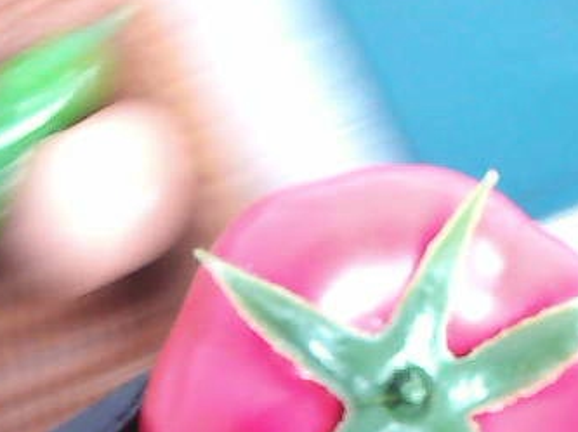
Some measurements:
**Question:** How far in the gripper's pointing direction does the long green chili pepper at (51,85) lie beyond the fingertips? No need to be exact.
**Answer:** approx. 17 centimetres

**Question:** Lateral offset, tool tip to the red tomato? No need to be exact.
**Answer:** 2 centimetres to the left

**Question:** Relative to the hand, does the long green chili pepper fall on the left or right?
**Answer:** left

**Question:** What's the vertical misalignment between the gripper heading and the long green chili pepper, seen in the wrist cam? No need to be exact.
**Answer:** 1 centimetre up

